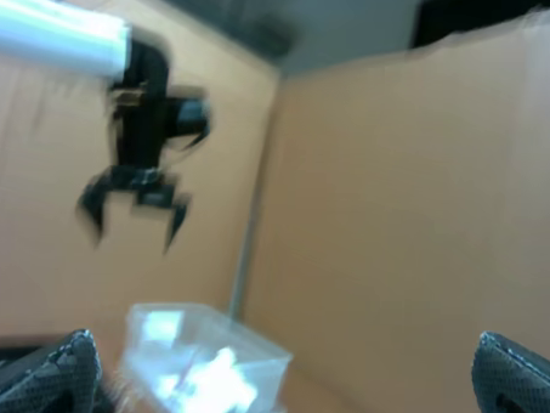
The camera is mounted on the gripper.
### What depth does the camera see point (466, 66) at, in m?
0.716 m

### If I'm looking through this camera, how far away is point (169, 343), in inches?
32.6 in

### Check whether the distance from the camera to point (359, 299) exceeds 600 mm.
yes

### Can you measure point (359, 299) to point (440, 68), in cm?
48.3 cm

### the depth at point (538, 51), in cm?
62.5 cm

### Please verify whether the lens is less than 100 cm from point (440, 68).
yes

